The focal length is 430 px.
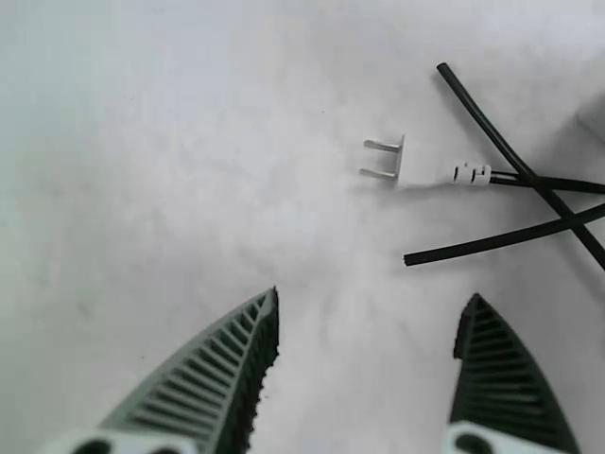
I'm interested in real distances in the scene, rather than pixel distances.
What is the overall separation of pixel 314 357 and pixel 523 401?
10.7 cm

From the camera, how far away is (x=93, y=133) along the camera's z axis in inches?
8.30

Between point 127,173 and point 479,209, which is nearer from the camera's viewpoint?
point 479,209

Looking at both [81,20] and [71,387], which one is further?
[81,20]

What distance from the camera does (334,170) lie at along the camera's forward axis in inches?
7.56

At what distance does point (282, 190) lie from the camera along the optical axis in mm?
194

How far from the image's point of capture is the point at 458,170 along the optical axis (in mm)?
177

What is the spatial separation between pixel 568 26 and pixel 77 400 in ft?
0.90

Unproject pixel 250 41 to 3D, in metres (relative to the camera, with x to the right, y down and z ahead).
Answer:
(-0.026, -0.090, 0.207)

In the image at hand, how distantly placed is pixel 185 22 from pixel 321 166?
0.10 m

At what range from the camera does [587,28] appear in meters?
0.19

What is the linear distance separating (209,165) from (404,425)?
5.54 inches

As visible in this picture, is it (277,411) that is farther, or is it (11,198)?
(11,198)

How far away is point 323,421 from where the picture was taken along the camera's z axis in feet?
0.58

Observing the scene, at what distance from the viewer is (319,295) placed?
0.18 meters

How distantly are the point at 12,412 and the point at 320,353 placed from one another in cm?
14.6

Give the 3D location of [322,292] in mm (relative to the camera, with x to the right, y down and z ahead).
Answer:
(8, 28, 185)

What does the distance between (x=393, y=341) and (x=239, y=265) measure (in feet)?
0.24

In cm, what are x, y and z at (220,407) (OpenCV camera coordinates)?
(-1.7, 3.6, 8.6)

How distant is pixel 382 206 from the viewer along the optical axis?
0.19 metres

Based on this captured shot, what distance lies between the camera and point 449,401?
0.17 meters
